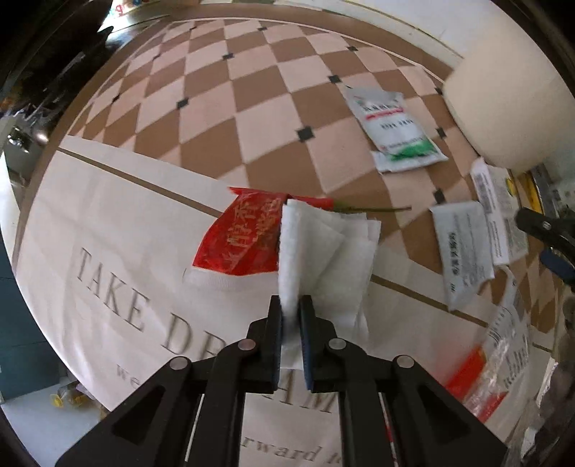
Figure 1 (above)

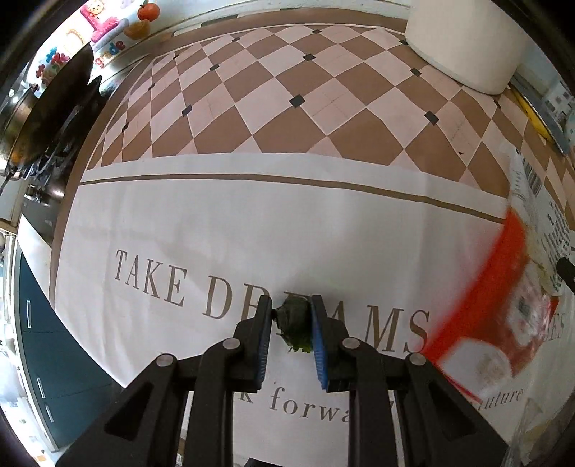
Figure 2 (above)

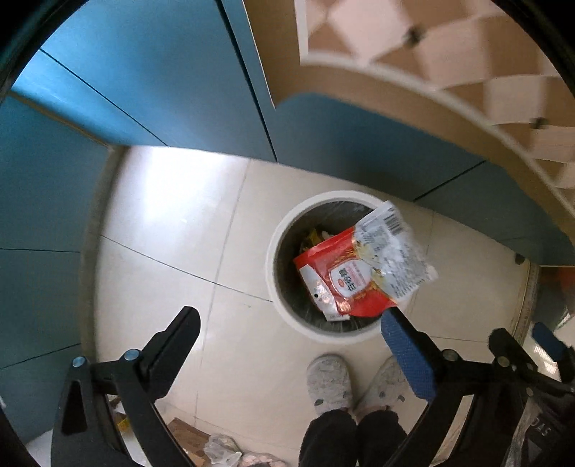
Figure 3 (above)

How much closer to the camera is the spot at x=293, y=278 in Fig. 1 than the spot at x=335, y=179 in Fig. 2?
40 mm
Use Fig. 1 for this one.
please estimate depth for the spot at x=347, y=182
about 153 mm
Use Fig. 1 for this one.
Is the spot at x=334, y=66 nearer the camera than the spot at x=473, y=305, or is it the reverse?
the spot at x=473, y=305
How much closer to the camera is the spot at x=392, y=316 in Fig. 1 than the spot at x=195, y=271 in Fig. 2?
22 mm
